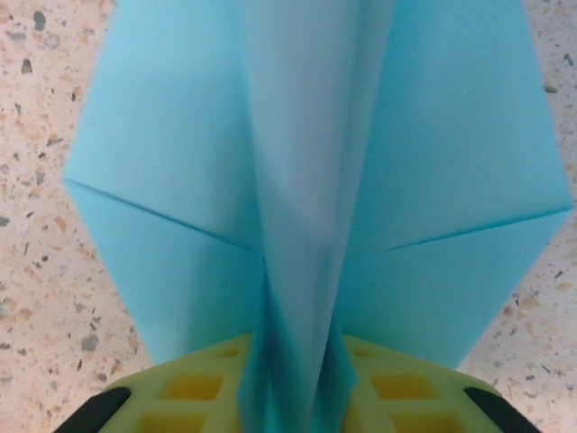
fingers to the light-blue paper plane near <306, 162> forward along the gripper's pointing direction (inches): 0.4
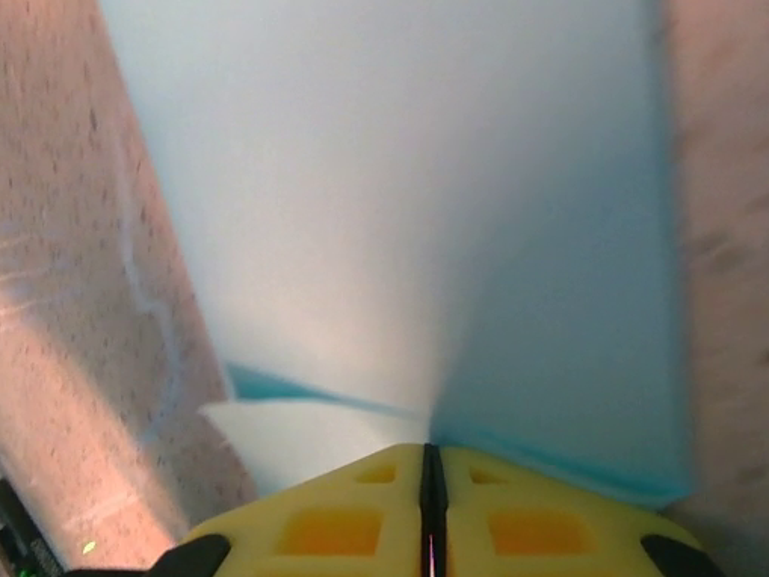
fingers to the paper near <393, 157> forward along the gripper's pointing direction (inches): 0.5
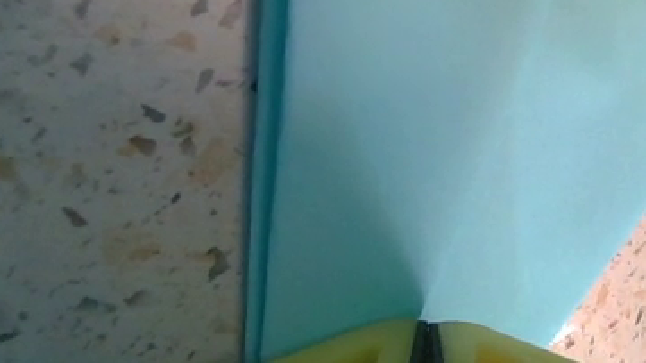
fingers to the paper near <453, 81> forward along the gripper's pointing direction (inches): 0.5
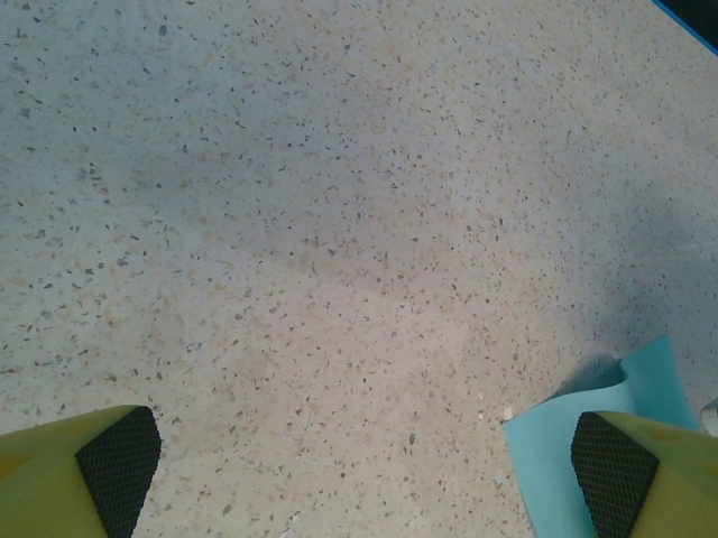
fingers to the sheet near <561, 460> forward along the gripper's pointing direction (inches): 4.7
